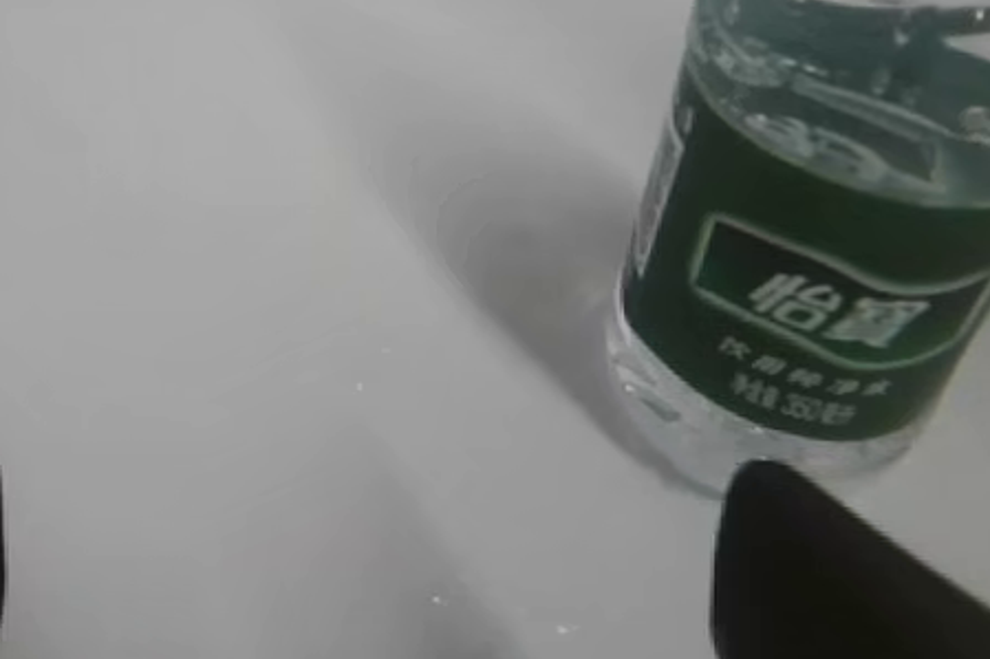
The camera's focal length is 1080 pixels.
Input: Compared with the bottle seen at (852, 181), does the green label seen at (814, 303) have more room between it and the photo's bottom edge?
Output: No
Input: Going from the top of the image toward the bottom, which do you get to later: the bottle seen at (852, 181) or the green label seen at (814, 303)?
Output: The green label
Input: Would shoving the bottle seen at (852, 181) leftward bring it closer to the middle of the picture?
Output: Yes
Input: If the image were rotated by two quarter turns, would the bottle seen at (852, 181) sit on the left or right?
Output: Left
